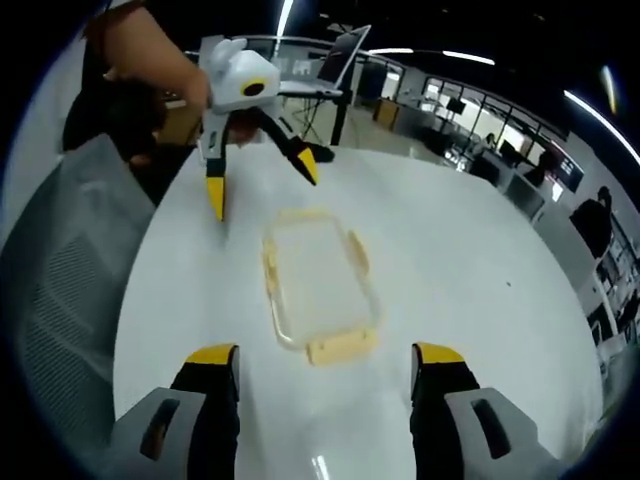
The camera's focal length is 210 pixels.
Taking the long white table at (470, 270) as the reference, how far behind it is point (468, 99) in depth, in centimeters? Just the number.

299.4

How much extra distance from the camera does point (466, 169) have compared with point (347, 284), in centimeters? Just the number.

308.3

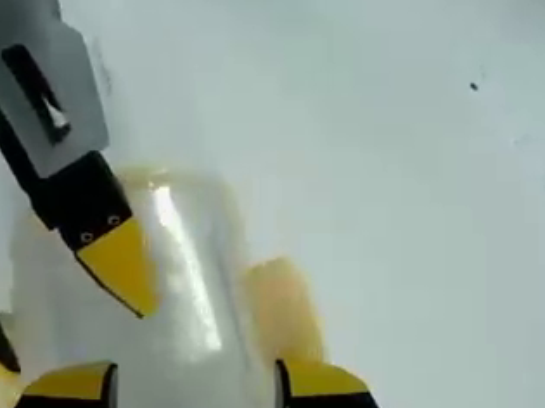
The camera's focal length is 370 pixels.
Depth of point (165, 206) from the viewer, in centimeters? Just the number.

23.6

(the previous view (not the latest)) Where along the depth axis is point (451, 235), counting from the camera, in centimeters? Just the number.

34.1

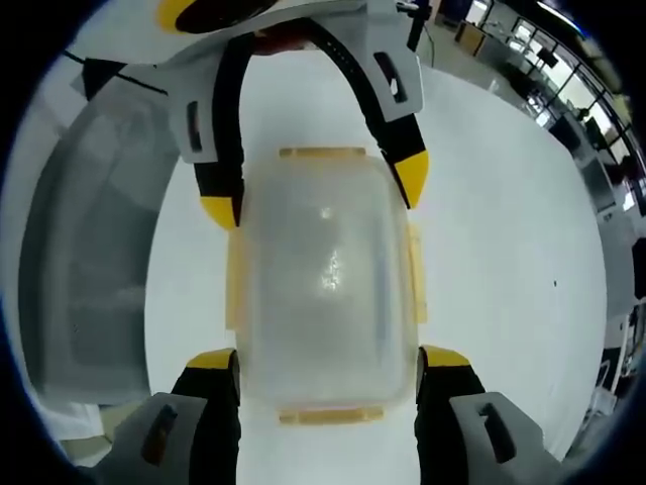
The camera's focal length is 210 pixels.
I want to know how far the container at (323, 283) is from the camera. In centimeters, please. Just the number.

15.9

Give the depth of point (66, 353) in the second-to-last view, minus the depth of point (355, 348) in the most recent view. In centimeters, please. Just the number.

3.8

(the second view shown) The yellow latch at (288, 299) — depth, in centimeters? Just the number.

22.2

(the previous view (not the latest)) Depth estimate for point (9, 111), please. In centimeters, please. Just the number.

6.5

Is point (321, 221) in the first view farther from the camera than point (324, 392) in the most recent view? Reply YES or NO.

YES

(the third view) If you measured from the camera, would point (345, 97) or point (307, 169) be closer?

point (307, 169)

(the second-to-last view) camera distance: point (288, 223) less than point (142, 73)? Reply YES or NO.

YES

